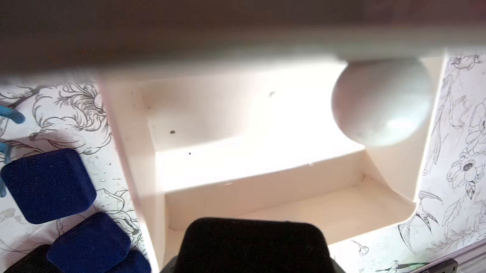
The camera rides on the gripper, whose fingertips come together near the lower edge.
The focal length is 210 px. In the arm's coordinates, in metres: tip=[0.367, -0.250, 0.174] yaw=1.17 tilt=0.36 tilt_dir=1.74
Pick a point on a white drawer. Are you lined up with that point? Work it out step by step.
White drawer: at (256, 175)
Spot straight below the gripper: (220, 179)
Gap right in the image ≈ 0.032 m
Gap up in the image ≈ 0.002 m
Image right, in the arm's axes = (cos(yaw), sin(yaw)) = (cos(1.17), sin(1.17)) = (0.390, 0.921)
Image up, in the arm's axes = (-sin(yaw), cos(yaw)) = (-0.921, 0.390)
Move = gap right × image right + gap up × image up = 0.032 × (0.390, 0.921) + 0.002 × (-0.921, 0.390) = (0.011, 0.030) m
New position = tip + move = (0.367, -0.250) + (0.011, 0.030) = (0.378, -0.220) m
Length of the move = √(0.011² + 0.030²) = 0.032 m
Lined up (within 0.02 m)? 0.032 ≥ 0.02, so no
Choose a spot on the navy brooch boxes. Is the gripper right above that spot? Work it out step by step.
Navy brooch boxes: at (47, 186)
Spot straight below the gripper: (220, 179)
Gap right in the image ≈ -0.151 m
Gap up in the image ≈ -0.005 m
Image right, in the arm's axes = (cos(yaw), sin(yaw)) = (cos(1.17), sin(1.17)) = (0.390, 0.921)
Image up, in the arm's axes = (-sin(yaw), cos(yaw)) = (-0.921, 0.390)
Move = gap right × image right + gap up × image up = -0.151 × (0.390, 0.921) + (-0.005) × (-0.921, 0.390) = (-0.054, -0.141) m
New position = tip + move = (0.367, -0.250) + (-0.054, -0.141) = (0.313, -0.391) m
Length of the move = √((-0.054)² + (-0.141)²) = 0.151 m
Lined up (within 0.02 m)? 0.151 ≥ 0.02, so no
